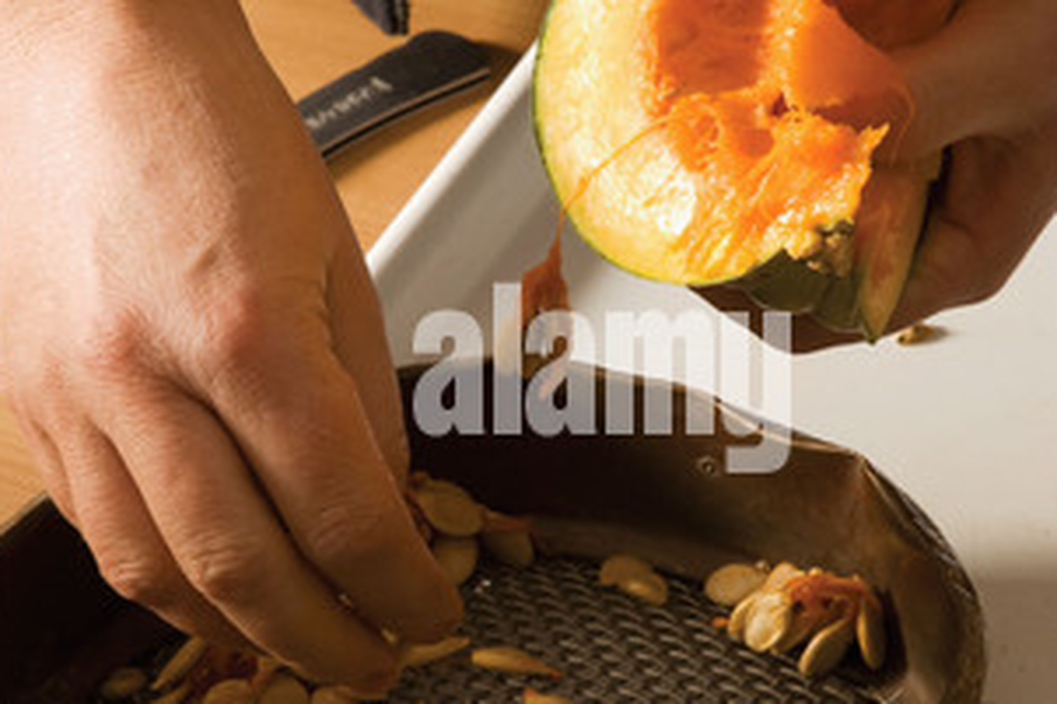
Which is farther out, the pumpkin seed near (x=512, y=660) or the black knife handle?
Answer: the black knife handle
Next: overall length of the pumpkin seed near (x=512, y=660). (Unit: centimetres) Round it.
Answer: 2 cm
